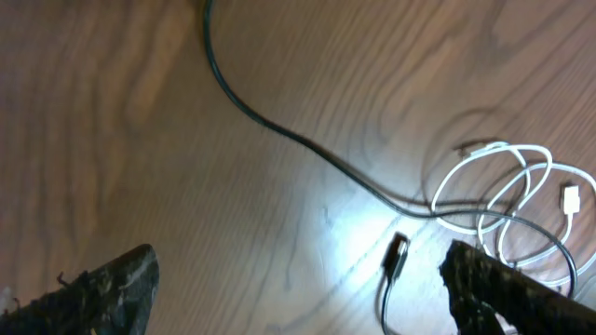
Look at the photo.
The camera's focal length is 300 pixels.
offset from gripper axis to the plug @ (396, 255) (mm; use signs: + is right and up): [+95, -124]
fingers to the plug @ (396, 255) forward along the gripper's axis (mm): 154
